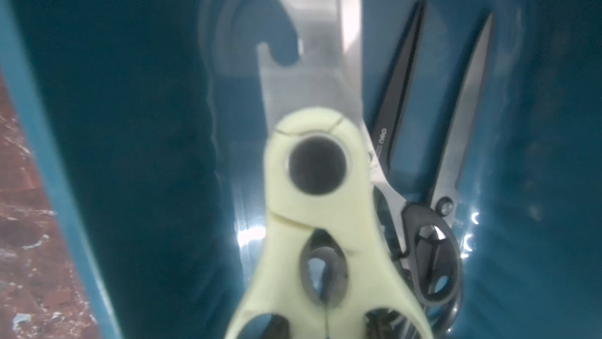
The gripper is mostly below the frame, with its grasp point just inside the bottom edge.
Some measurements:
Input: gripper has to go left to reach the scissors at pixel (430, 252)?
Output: Nope
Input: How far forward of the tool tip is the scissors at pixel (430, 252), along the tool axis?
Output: 38 millimetres
